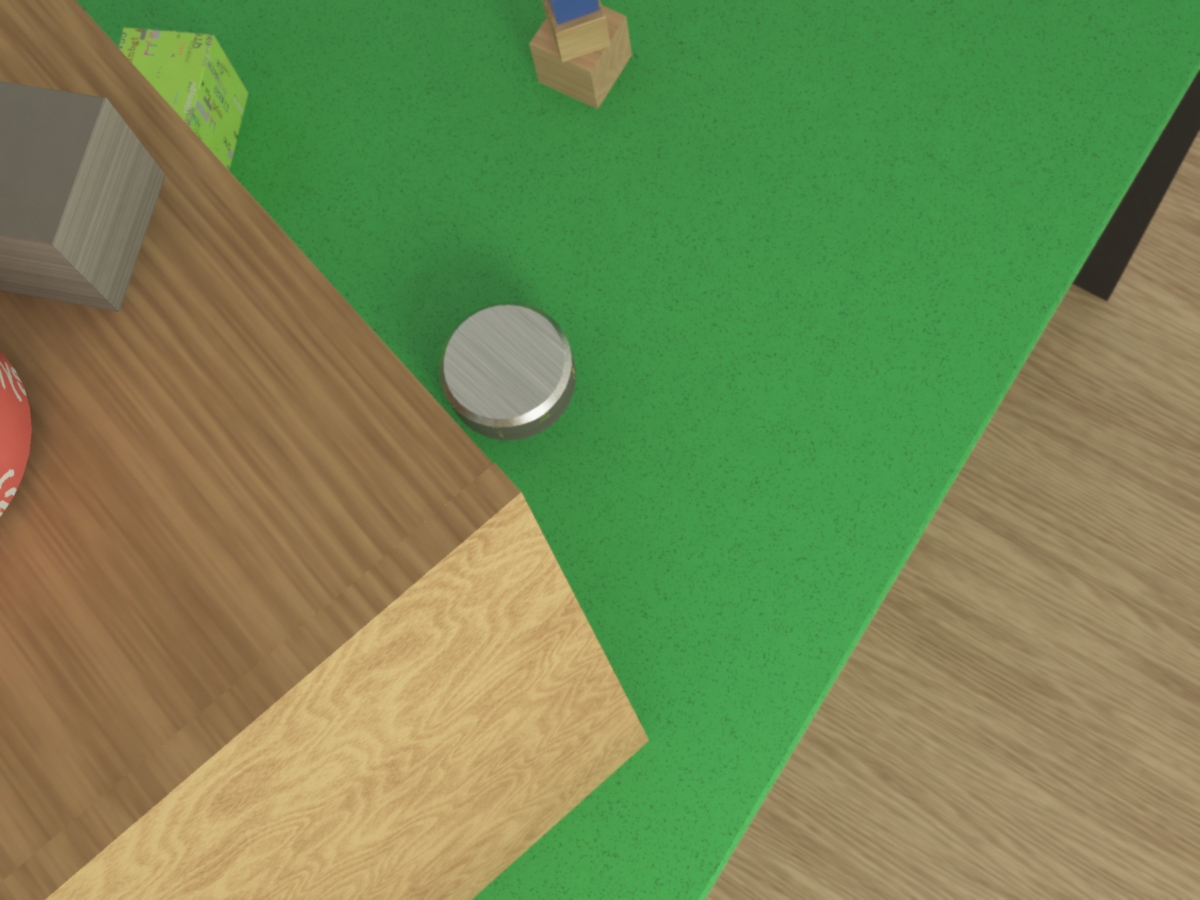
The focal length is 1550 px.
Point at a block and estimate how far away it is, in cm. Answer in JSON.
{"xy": [579, 33], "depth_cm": 99.9}
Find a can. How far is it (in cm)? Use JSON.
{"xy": [508, 371], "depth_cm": 97.2}
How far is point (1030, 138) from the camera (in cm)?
102.5
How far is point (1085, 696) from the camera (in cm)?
179.4
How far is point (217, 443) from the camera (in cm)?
44.3
